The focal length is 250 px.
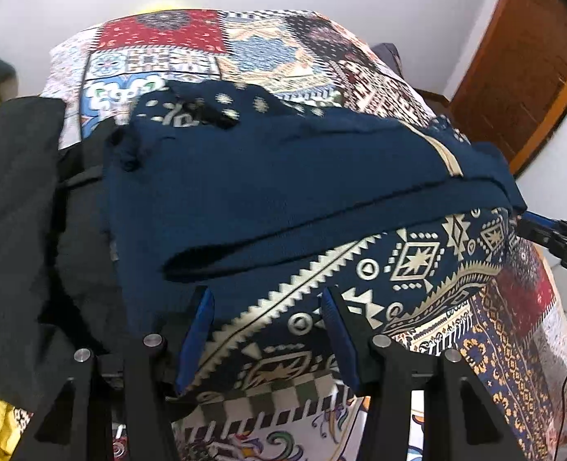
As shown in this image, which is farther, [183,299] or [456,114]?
[456,114]

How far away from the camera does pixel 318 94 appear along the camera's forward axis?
1.060ft

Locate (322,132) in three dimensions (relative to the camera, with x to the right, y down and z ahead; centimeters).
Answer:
(2.4, -5.8, 14.2)

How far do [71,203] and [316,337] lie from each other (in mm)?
195

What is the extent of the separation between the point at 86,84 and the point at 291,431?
443mm

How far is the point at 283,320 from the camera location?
10.8cm

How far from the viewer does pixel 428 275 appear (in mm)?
136

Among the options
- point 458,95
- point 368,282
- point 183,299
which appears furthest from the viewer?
point 458,95

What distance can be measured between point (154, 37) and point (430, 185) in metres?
0.45

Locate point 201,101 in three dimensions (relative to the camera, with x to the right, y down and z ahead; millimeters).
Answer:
(-63, -101, 171)

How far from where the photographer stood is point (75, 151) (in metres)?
0.19

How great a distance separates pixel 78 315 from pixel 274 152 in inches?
6.20

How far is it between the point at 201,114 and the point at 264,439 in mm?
228

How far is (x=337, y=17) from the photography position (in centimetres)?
95.7

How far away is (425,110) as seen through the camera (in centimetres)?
41.8

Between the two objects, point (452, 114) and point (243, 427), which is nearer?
point (243, 427)

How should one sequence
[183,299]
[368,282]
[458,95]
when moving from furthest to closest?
[458,95] → [368,282] → [183,299]

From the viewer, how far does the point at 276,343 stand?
0.354 feet

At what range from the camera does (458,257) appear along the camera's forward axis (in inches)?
5.73

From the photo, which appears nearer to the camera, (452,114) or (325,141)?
(325,141)

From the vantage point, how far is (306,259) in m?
0.12

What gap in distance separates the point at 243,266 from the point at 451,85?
2306 mm

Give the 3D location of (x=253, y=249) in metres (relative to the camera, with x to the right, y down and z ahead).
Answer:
(-0.014, 0.009, 0.116)
